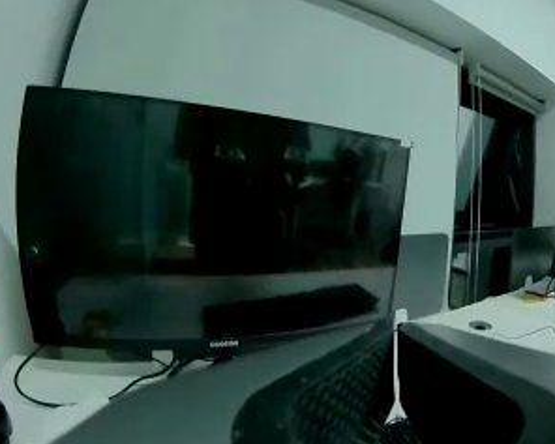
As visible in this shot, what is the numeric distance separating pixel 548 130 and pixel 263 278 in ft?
5.86

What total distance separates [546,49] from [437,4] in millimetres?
894

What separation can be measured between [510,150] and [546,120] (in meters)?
0.30

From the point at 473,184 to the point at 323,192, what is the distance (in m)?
1.12

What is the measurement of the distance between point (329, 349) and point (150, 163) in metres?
0.39

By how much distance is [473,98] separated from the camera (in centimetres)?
102.7

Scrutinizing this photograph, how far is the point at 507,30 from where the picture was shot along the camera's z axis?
2.501 feet

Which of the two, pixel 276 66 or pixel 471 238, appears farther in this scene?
pixel 471 238

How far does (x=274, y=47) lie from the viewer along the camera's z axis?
74.7cm

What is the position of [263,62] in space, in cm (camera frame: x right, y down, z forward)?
(-6.3, -43.7, 74.7)

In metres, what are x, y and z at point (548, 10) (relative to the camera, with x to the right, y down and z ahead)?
(1.484, -1.271, 0.851)

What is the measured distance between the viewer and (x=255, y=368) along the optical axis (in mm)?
81

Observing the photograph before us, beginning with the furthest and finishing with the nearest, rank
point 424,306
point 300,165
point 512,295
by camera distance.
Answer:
point 512,295 → point 424,306 → point 300,165

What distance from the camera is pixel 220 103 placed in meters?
0.74

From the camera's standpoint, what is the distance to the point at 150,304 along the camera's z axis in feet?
1.47

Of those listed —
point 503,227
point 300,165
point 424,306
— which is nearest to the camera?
point 300,165

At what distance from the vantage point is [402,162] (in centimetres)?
47.2

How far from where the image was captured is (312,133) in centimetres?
43.6

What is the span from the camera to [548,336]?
48.1cm

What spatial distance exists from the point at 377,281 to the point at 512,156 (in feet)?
4.99

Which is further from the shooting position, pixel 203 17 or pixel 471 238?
pixel 471 238

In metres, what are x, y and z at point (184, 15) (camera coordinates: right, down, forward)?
(-0.293, -0.533, 0.690)

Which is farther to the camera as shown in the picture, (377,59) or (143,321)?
(377,59)
